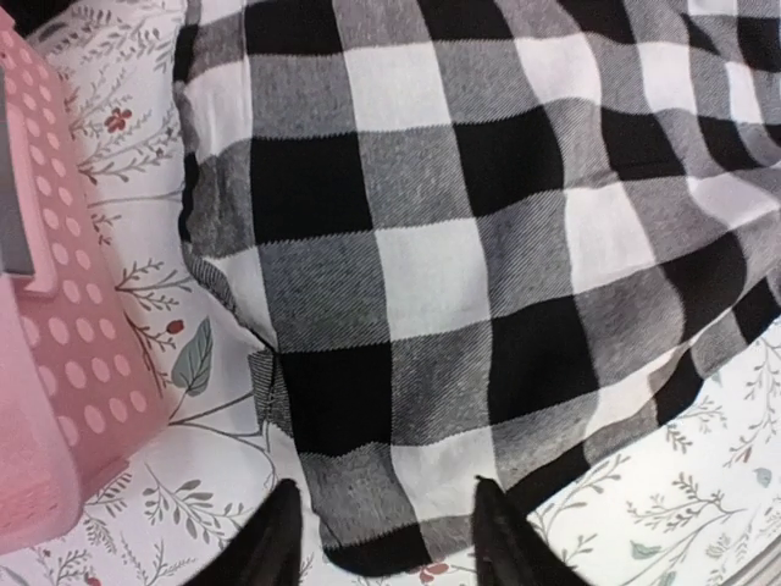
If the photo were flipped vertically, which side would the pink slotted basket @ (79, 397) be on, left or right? Left
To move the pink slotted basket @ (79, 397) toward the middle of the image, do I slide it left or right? Right
